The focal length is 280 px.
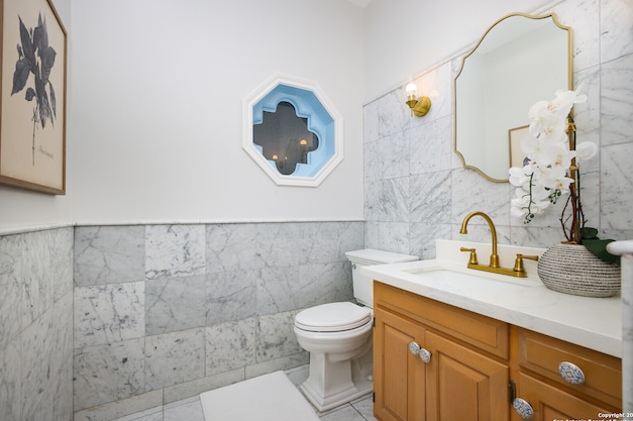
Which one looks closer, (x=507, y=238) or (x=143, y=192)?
(x=507, y=238)

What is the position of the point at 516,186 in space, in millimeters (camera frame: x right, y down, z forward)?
(941, -114, 1327)

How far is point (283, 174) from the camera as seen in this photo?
216 cm

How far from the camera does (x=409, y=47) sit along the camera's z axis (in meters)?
2.02

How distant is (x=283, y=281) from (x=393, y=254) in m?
0.83

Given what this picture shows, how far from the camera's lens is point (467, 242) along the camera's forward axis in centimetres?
160

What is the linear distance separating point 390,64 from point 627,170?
1.61 metres

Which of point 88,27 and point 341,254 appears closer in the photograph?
point 88,27

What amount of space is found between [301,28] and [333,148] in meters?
0.97

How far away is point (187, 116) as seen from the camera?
1.84 metres

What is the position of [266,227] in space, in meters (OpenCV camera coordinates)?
(-0.36, 0.12, 2.05)

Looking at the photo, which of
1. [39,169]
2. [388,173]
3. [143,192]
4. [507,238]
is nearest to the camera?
[39,169]

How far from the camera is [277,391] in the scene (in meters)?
1.83

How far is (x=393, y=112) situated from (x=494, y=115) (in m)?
0.77

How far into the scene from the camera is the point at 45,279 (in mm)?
1161

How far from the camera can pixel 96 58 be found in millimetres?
1632

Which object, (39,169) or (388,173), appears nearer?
(39,169)

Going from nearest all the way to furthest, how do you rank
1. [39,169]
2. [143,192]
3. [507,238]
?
[39,169]
[507,238]
[143,192]

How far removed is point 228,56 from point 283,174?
894 millimetres

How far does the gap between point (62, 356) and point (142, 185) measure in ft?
3.08

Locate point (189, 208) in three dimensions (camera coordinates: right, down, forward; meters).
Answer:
(-0.82, -0.01, 1.83)

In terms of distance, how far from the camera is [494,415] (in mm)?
916

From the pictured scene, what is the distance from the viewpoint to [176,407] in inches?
67.7
